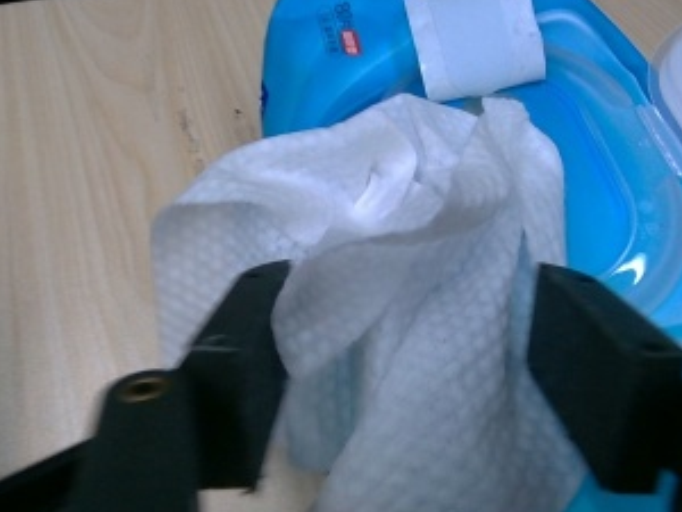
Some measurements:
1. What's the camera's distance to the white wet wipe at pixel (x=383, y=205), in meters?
0.113m
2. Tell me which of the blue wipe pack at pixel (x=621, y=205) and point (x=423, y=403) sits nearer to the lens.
point (x=423, y=403)
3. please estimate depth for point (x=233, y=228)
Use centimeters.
11.6cm
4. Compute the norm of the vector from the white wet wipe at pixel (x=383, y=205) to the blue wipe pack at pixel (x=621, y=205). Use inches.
2.6in
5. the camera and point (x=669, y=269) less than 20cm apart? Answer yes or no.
yes
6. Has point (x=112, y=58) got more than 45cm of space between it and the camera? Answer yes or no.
no
